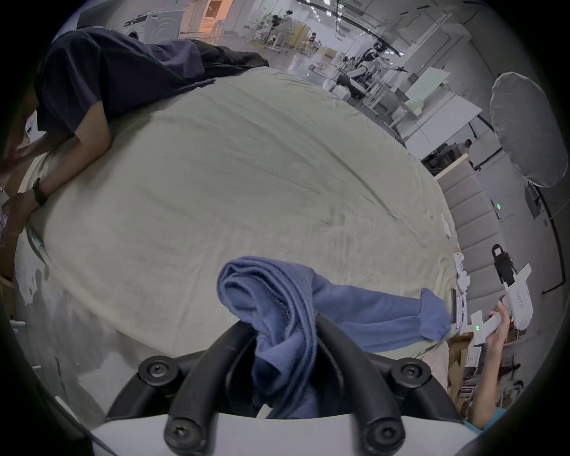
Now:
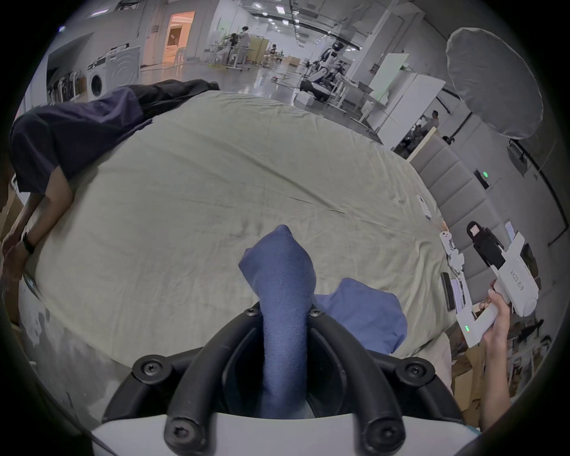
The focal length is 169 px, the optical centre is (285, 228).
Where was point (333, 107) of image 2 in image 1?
[366, 106]
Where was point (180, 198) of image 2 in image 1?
[267, 170]
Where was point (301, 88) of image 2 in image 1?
[338, 82]
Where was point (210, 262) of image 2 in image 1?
[304, 246]
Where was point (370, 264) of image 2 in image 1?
[411, 268]
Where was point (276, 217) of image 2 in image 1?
[353, 211]
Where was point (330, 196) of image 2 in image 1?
[387, 200]
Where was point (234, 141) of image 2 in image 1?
[307, 125]
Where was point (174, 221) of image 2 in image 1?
[262, 194]
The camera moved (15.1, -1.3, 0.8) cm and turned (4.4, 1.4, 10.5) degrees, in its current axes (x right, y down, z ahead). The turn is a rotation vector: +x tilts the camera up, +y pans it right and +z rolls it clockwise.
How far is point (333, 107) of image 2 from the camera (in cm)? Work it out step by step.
Same point in image 1: (366, 106)
Lens distortion: too large to triangulate
Depth ~ 310.9 cm
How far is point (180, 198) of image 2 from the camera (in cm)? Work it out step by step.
Same point in image 1: (267, 170)
Lens distortion: too large to triangulate
Depth ~ 29.3 cm
